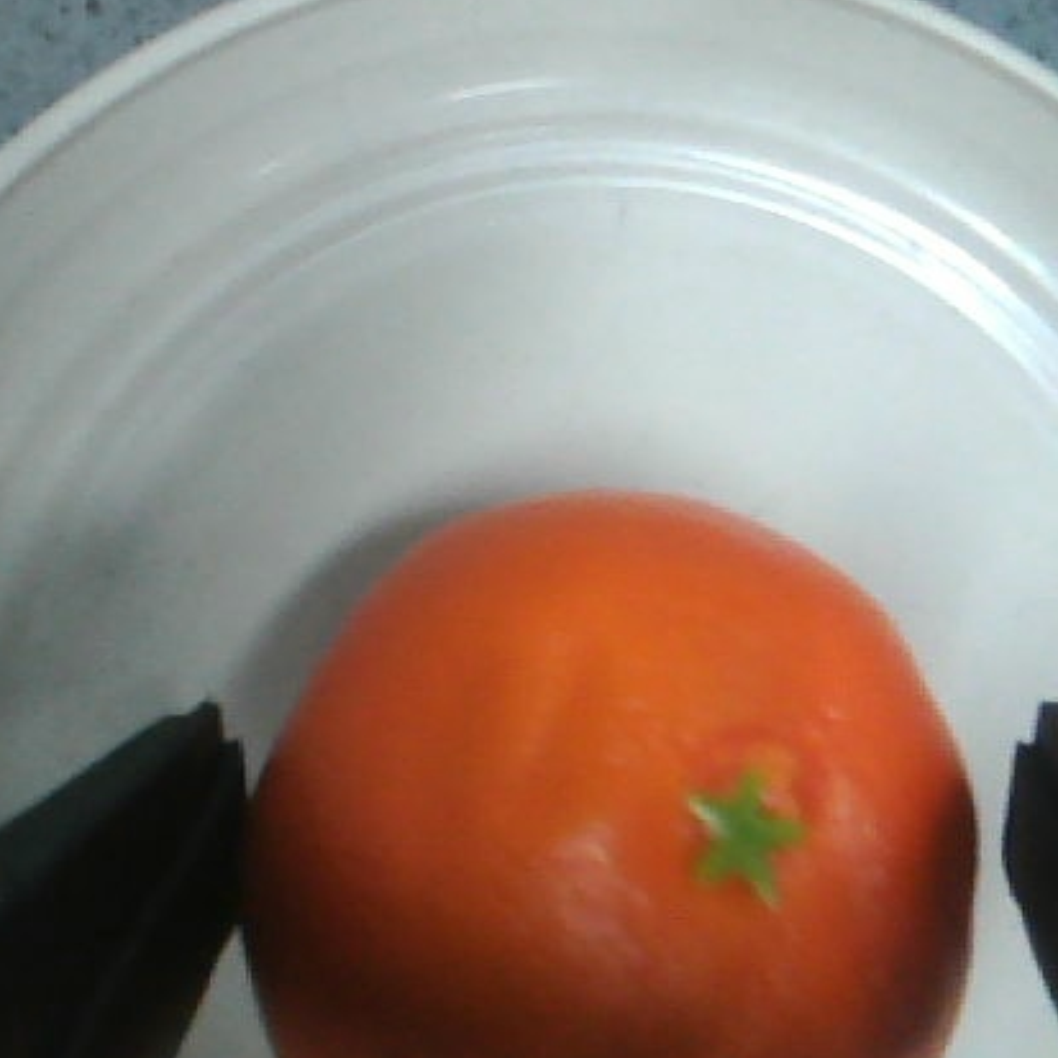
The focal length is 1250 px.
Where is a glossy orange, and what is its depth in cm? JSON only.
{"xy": [521, 964], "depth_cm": 9.3}
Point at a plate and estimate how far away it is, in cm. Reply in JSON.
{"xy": [436, 231], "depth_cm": 16.5}
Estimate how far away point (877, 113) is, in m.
0.171
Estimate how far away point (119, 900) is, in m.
0.087
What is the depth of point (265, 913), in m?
0.102
